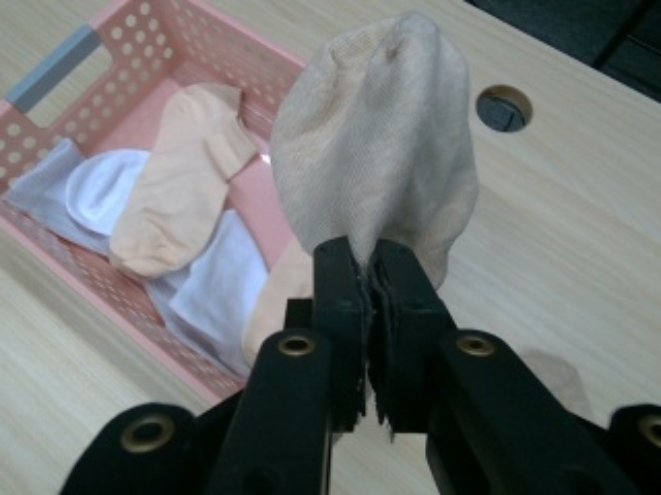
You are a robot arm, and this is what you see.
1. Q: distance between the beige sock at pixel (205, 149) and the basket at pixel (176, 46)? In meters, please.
0.101 m.
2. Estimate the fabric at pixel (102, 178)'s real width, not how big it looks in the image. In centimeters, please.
4.6 cm.
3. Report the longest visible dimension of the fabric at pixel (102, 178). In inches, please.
2.6 in.
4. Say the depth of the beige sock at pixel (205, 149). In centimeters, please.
37.2 cm.
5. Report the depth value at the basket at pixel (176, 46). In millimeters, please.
391 mm.
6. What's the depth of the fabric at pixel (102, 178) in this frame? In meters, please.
0.360 m.
